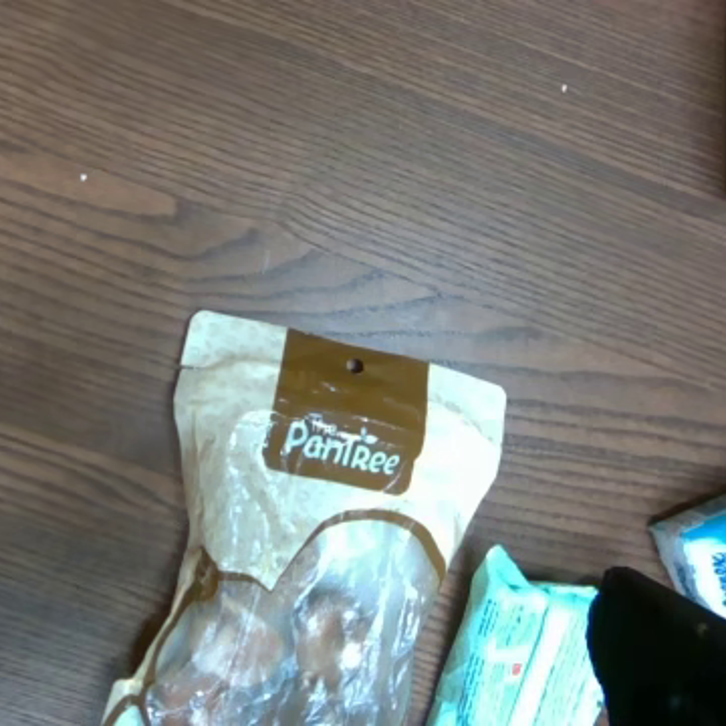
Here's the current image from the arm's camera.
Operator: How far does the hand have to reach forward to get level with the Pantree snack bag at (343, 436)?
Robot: About 17.0 cm.
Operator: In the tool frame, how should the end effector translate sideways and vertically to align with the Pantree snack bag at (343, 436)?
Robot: You'd move 3.1 cm to the right and 8.0 cm down.
